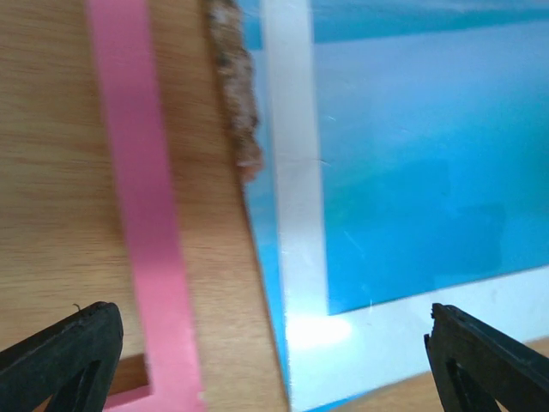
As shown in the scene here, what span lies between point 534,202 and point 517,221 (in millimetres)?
20

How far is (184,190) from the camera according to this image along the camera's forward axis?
15.8 centimetres

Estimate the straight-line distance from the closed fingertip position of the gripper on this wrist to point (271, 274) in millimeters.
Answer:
75

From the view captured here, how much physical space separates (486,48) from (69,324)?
0.25m

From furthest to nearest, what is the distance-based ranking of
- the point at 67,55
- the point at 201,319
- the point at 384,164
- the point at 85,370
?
1. the point at 384,164
2. the point at 201,319
3. the point at 67,55
4. the point at 85,370

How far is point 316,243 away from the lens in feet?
0.58

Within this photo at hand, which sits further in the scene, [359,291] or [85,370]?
[359,291]

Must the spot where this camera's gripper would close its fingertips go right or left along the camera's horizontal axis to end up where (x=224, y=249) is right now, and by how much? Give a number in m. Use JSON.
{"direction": "left", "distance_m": 0.024}

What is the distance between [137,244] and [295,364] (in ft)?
0.34

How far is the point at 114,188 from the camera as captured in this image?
5.82 inches

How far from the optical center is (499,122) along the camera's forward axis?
0.21 m

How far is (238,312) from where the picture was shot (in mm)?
169

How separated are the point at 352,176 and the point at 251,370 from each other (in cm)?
11.5

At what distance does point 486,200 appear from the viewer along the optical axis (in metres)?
0.21

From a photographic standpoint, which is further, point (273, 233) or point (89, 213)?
point (273, 233)

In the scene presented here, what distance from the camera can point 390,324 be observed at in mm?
196

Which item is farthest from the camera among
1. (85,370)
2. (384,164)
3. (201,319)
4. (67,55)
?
(384,164)

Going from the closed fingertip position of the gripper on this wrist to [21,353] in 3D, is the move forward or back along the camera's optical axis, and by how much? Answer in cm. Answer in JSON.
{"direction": "back", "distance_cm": 3.2}

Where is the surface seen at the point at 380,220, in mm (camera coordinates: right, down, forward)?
(61, 9, 188)

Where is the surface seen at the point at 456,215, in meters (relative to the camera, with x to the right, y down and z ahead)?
(0.114, 0.007, 0.205)

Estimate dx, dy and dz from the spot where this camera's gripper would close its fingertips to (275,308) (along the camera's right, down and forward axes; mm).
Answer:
(1, 20, 78)

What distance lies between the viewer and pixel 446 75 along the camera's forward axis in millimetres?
196

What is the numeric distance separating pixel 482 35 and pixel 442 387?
20.8cm

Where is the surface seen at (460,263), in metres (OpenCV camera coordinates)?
(0.118, 0.037, 0.209)

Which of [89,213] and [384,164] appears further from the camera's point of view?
[384,164]

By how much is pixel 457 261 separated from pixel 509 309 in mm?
61

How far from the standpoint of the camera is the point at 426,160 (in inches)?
7.69
